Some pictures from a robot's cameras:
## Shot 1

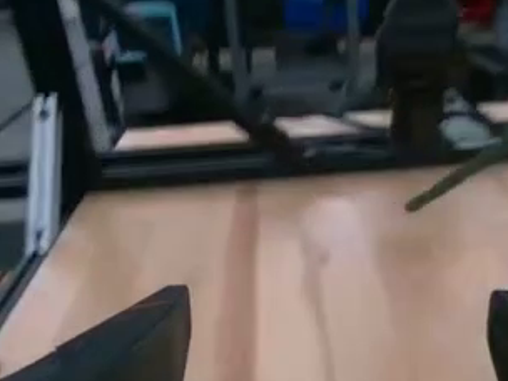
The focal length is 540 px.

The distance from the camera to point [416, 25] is 488 millimetres.
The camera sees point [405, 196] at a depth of 511 millimetres.
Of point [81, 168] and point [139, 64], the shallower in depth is point [81, 168].
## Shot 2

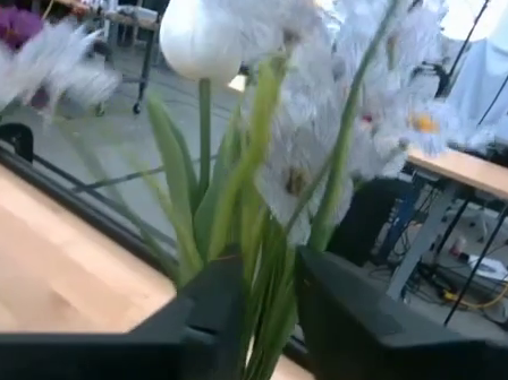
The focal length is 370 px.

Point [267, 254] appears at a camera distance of 114 millimetres.
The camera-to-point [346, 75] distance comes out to 109 millimetres.
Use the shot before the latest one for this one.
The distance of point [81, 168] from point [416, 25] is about 356 millimetres.
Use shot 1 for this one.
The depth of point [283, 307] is 380 millimetres.
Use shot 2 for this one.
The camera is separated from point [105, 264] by 442 millimetres.
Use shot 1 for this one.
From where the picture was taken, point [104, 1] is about 494 millimetres away.
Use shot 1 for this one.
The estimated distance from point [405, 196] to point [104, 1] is 327 millimetres.
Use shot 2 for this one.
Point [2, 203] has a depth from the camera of 487 millimetres.
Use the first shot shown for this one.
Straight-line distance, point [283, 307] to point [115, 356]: 316 millimetres.
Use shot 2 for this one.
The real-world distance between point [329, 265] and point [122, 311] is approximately 353 millimetres.
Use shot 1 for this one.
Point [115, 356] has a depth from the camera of 73 millimetres.
